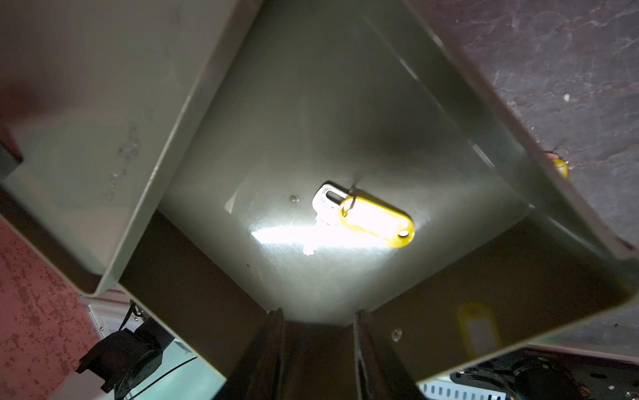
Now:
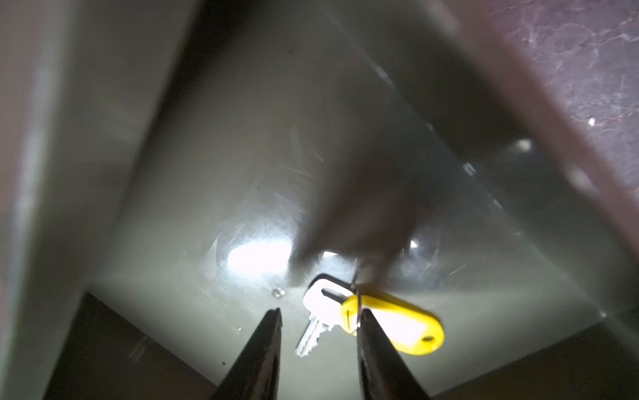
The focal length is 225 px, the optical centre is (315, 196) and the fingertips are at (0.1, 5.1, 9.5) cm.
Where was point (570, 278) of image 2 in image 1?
[503, 179]
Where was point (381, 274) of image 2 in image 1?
[371, 181]
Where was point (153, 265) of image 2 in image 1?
[203, 179]
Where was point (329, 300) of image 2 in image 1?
[331, 202]
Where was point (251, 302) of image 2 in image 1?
[272, 207]
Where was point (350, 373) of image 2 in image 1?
[345, 270]
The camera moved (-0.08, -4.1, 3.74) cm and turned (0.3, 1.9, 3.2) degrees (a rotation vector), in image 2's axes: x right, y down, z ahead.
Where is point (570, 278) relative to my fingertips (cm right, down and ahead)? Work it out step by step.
Same point in image 1: (503, 179)
Lens distortion: small
Corrected for the turn = (503, 179) rotated by (-0.3, -1.9, -3.2) degrees = (489, 171)
Disparity in y = 171 - 278 = -107 px
Pixels from centre = 171 - 196 = -25 px
Depth = (focal length × move down - pixels from centre × move ahead) / disparity = (225 × (-4.1) - (-25) × 3.74) / (-107) = (-922.5 - (-93.5)) / (-107) = -829 / (-107) = 7.7 cm
Right of the camera = (x - centre x) × depth / focal length = (570 - 315) × 7.7 / 225 = 8.7 cm
Down from the camera = (y - centre y) × depth / focal length = (278 - 196) × 7.7 / 225 = 2.8 cm
Offset = (right, down, depth) - fingertips = (8.7, 2.8, 7.7) - (0.1, 5.1, 9.5) = (8.6, -2.3, -1.8) cm
Between the fingers? no
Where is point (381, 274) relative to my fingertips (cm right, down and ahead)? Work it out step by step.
Same point in image 1: (371, 181)
Lens distortion: small
Corrected for the turn = (371, 181) rotated by (-0.3, -1.9, -3.2) degrees = (362, 179)
Disparity in y = 179 - 274 = -95 px
Pixels from centre = 179 - 196 = -17 px
Depth = (focal length × move down - pixels from centre × move ahead) / disparity = (225 × (-4.1) - (-17) × 3.74) / (-95) = (-922.5 - (-63.58)) / (-95) = -858.92 / (-95) = 9.0 cm
Right of the camera ≈ 2.6 cm
Down from the camera ≈ 2.9 cm
Offset = (right, down, depth) - fingertips = (2.6, 2.9, 9.0) - (0.1, 5.1, 9.5) = (2.5, -2.2, -0.5) cm
Between the fingers? no
